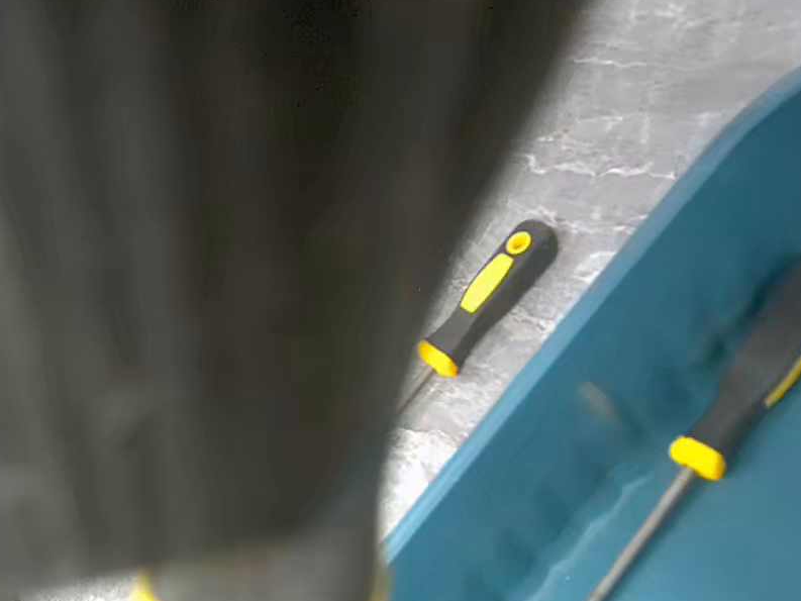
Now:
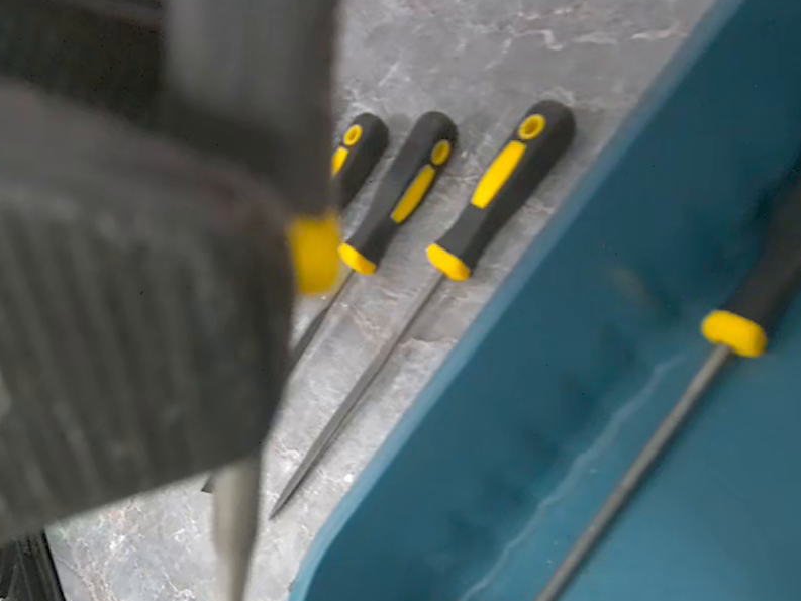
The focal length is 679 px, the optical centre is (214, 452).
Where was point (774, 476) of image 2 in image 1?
[735, 594]
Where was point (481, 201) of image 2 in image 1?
[470, 305]
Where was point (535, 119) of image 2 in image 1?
[522, 236]
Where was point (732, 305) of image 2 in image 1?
[695, 432]
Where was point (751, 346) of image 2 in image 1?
[711, 471]
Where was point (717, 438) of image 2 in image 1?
[683, 554]
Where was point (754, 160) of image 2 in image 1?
[717, 306]
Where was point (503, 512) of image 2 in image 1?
out of view
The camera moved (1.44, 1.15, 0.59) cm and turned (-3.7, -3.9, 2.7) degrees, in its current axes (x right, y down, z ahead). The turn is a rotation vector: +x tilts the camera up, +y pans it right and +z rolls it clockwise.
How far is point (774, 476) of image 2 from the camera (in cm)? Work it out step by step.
Same point in image 1: (735, 594)
Lens distortion: small, but non-square pixels can throw off triangulation
Depth by eye ≈ 16.6 cm
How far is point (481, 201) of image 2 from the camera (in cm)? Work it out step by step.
Same point in image 1: (470, 305)
Lens distortion: small, but non-square pixels can throw off triangulation
Depth by eye ≈ 23.8 cm
